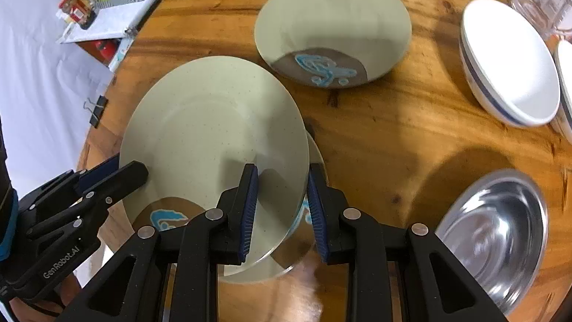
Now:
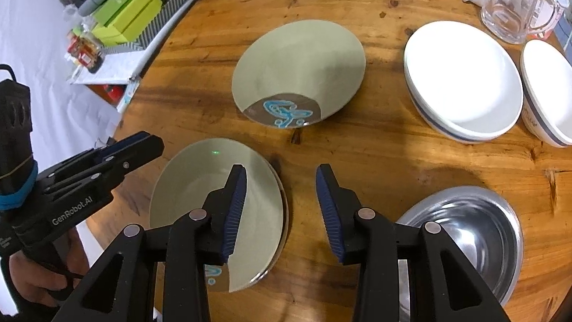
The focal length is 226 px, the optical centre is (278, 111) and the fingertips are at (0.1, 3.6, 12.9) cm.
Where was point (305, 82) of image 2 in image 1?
[345, 39]
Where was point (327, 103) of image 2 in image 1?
[372, 64]
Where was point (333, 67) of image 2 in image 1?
[377, 27]
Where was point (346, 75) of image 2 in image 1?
[391, 37]
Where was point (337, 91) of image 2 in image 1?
[382, 52]
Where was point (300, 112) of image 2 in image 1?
[341, 71]
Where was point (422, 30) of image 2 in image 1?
[474, 5]
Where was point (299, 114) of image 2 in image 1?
[340, 72]
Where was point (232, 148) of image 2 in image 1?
[257, 108]
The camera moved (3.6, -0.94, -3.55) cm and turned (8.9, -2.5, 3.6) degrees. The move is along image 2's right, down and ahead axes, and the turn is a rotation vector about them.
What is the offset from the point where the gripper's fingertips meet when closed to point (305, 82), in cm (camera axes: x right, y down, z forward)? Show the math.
In image 1: (345, 39)
Lens distortion: small
Corrected for the turn = (345, 39) rotated by (-8.9, 2.5, -3.6) degrees = (350, 71)
Parallax in x = 350 - 305 = 45 px
Pixels from centre = 350 - 278 = 72 px
Depth = (focal length * move right - pixels from centre * move ahead) / parallax = (226 * 3.6 - 72 * (-3.55)) / 45 = (813.6 - (-255.6)) / 45 = 1069.2 / 45 = 23.8 cm
Right of the camera = (x - centre x) * depth / focal length = (305 - 278) * 23.8 / 226 = 2.8 cm
Down from the camera = (y - centre y) * depth / focal length = (82 - 111) * 23.8 / 226 = -3.1 cm
From the fingertips = (right, down, depth) - fingertips = (2.8, -3.1, 23.8) - (0.1, 3.6, 12.9) = (2.7, -6.7, 10.9) cm
Between the fingers? no
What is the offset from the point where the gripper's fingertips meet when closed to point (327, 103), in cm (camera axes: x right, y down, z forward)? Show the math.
In image 1: (372, 64)
Lens distortion: too large to triangulate
Estimated depth ~ 20.4 cm
Right of the camera = (x - centre x) * depth / focal length = (327 - 278) * 20.4 / 226 = 4.4 cm
Down from the camera = (y - centre y) * depth / focal length = (103 - 111) * 20.4 / 226 = -0.7 cm
From the fingertips = (right, down, depth) - fingertips = (4.4, -0.7, 20.4) - (0.1, 3.6, 12.9) = (4.3, -4.3, 7.5) cm
Between the fingers? no
